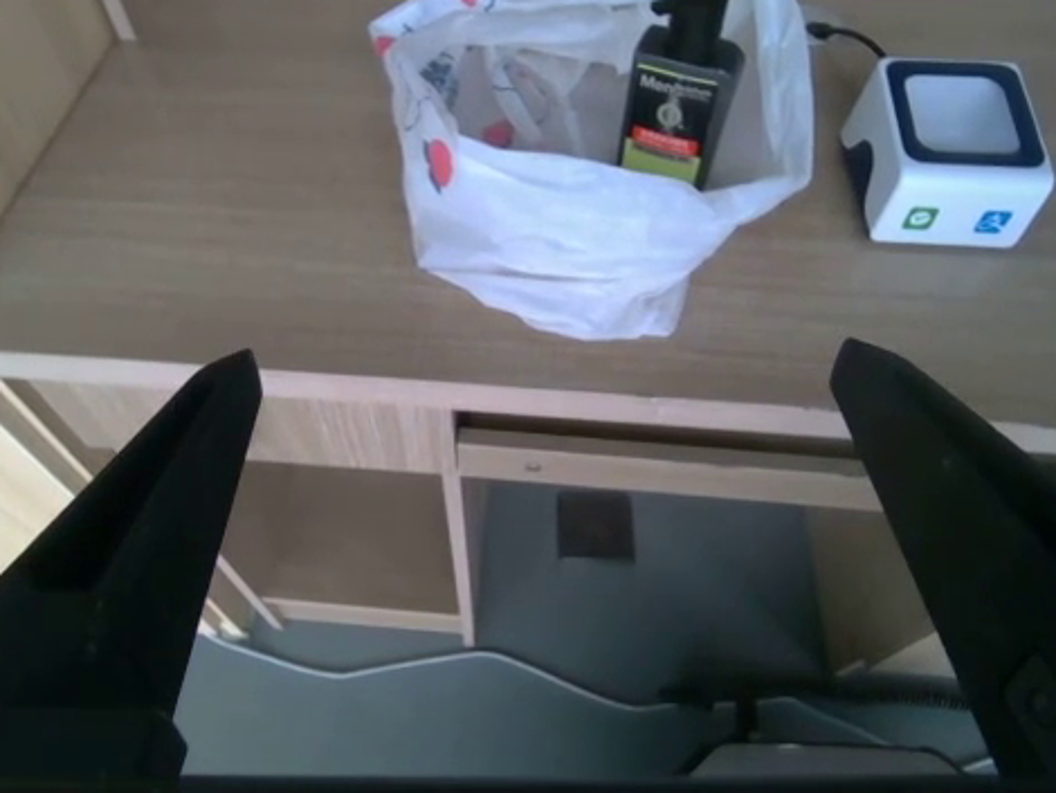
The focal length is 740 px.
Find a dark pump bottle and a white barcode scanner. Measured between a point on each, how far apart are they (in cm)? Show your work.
Dark pump bottle: pixel (675, 108), depth ~ 44.3 cm
White barcode scanner: pixel (944, 140), depth ~ 44.7 cm
Gap in the image plane ~ 16.5 cm
Depth gap = 44.7 - 44.3 = 0.4 cm
Straight-line distance = sqrt(gap in the image plane**2 + depth gap**2) = sqrt(16.5**2 + 0.4**2) = 16.5 cm
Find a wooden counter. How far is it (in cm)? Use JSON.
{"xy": [205, 277], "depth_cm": 46.0}
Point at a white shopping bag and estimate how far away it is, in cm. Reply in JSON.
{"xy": [540, 241], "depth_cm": 39.3}
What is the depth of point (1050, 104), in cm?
56.4
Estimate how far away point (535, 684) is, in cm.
99.5
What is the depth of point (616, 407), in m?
0.418
